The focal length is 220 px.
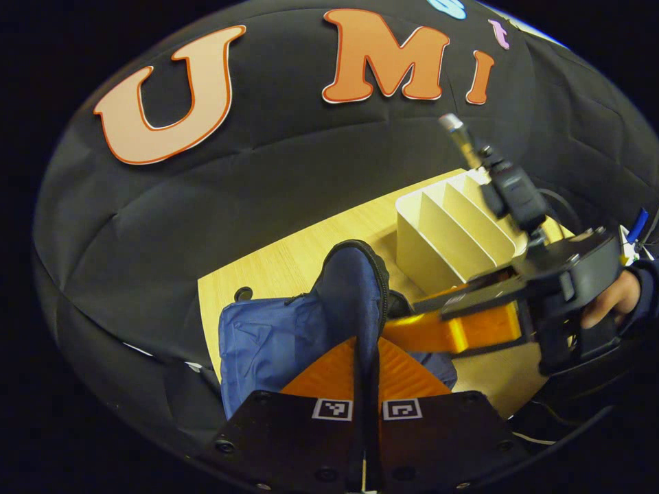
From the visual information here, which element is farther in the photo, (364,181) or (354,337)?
(364,181)

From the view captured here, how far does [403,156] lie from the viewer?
23.67 inches

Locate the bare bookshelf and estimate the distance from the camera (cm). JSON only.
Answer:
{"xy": [449, 233], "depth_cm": 39.1}

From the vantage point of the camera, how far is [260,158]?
43.0 centimetres

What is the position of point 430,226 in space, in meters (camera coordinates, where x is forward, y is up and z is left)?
(0.441, 0.054, -0.219)

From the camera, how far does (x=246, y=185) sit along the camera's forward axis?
0.470 metres

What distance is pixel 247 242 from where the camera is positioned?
61.6 cm

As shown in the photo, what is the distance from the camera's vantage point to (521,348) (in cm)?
31.5

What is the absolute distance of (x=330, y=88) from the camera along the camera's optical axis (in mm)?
342

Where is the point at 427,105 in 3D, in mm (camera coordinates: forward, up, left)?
(452, 463, -258)

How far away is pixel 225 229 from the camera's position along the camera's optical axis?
54.0 centimetres

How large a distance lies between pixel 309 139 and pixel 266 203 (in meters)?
0.211

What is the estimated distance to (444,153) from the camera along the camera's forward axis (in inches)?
25.42

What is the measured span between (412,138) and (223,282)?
29.66 inches

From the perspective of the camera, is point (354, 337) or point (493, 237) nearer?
point (354, 337)

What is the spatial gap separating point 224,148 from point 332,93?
0.256 metres

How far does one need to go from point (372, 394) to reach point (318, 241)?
0.581 meters

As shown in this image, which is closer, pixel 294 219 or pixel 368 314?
pixel 368 314
